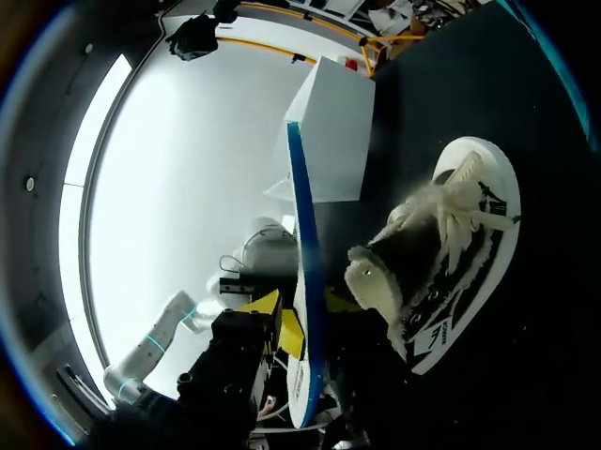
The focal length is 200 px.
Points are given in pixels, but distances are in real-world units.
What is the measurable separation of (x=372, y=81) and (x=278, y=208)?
4.142ft

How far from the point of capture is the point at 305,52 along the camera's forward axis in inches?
57.24

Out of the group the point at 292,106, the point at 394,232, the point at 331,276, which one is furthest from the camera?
the point at 292,106

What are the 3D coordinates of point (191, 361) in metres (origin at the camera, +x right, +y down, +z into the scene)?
(-1.078, 1.352, 1.350)

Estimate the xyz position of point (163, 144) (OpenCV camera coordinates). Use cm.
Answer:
(-112.5, -63.5, 123.8)

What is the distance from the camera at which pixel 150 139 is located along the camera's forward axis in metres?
1.195

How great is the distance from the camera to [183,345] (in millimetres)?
1328

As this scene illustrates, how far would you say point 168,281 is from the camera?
4.378ft

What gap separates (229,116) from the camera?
1.364m

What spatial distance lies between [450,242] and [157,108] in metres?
2.008

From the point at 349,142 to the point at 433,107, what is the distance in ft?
0.568

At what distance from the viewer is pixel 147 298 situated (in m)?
1.268

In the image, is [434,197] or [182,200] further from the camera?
[182,200]

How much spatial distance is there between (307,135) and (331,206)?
0.637 ft

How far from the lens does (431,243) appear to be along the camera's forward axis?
108 millimetres

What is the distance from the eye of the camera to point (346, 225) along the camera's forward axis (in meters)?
0.386

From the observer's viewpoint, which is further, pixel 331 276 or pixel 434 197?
pixel 331 276

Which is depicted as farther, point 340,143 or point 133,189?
point 133,189

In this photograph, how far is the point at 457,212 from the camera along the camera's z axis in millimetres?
96

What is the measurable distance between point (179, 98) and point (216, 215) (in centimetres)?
110.6

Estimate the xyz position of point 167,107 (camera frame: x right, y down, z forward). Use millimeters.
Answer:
(-1158, -996, 1200)

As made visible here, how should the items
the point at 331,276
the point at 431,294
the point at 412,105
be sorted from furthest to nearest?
1. the point at 331,276
2. the point at 412,105
3. the point at 431,294

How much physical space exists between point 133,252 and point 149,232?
0.262 meters
